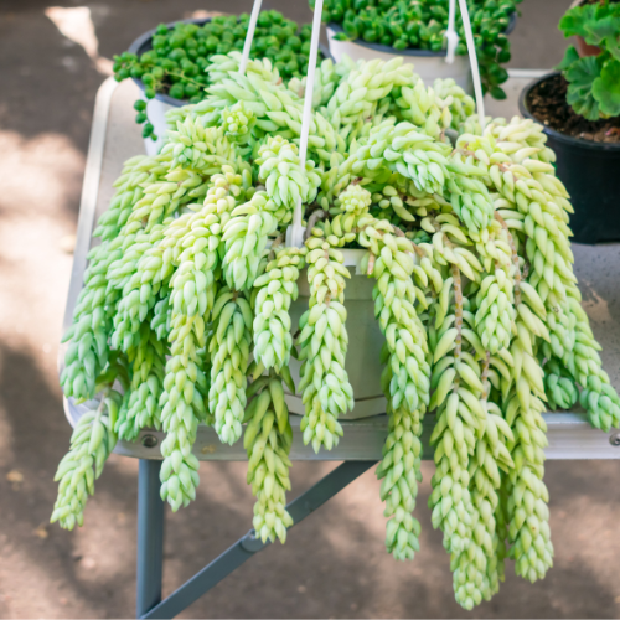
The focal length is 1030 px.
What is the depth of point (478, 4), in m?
0.896
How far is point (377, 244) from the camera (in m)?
0.627
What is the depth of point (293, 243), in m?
0.637
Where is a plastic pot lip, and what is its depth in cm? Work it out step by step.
Pixel: (148, 37)
Edge pixels: (130, 52), (321, 45)
Size in pixels = √((321 − 130)² + (52 − 45)²) = 191 px
Real size ≈ 16.9 cm
Distance from the camera = focal length × real size ÷ size in pixels = 1030 × 16.9 ÷ 191 = 91.1 cm
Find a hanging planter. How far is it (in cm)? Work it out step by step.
Pixel: (199, 58)
Edge pixels: (117, 78), (308, 26)
Size in pixels = √((308 − 117)² + (78 − 26)²) = 198 px
Real size ≈ 16.6 cm
Distance from the camera = focal length × real size ÷ size in pixels = 1030 × 16.6 ÷ 198 = 86.4 cm
